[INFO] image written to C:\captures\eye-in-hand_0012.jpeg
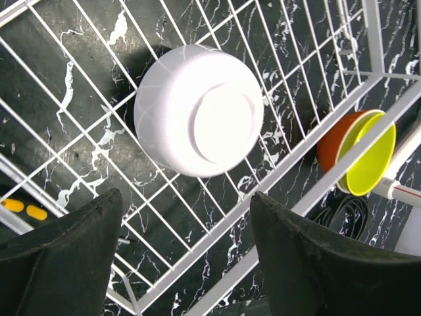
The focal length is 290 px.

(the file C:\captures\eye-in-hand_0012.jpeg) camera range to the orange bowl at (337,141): 37.9 cm
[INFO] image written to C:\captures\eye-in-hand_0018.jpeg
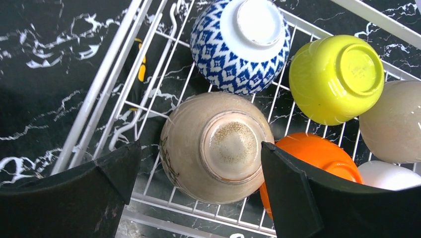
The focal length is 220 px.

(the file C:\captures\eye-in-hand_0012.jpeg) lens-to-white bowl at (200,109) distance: 19.8 cm
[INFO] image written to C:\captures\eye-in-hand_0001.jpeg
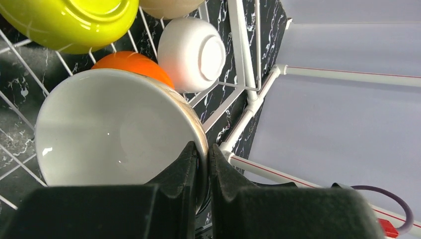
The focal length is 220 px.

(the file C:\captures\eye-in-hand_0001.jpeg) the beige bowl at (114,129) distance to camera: 18.7 cm
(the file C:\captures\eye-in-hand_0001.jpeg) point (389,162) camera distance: 60.1 cm
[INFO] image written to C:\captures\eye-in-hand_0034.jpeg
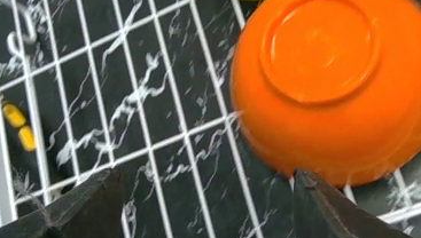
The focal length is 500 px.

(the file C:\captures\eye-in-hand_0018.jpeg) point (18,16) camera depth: 24.3 cm
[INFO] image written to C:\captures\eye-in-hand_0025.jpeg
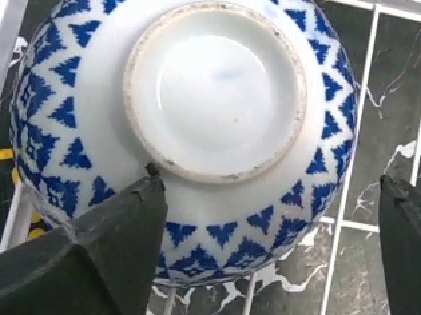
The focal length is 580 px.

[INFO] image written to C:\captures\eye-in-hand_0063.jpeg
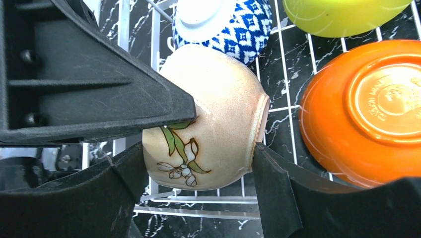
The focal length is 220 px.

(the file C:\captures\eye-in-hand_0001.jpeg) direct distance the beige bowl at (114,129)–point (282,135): 68.7 cm
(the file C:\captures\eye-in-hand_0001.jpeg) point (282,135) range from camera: 77.4 cm
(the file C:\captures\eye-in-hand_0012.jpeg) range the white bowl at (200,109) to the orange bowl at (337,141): 24.9 cm
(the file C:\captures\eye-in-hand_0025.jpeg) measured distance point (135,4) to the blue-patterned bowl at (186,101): 3.2 cm
